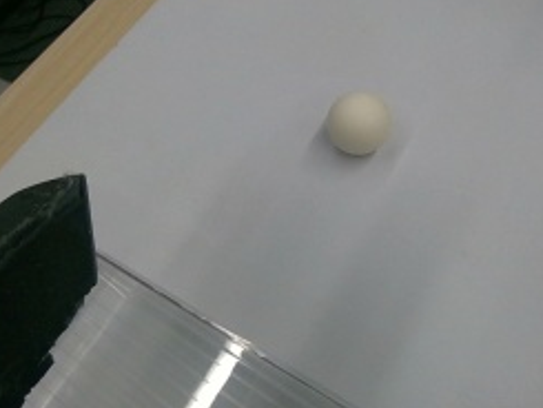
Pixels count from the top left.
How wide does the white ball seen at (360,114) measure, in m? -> 0.038 meters
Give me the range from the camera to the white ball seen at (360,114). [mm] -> 291 millimeters
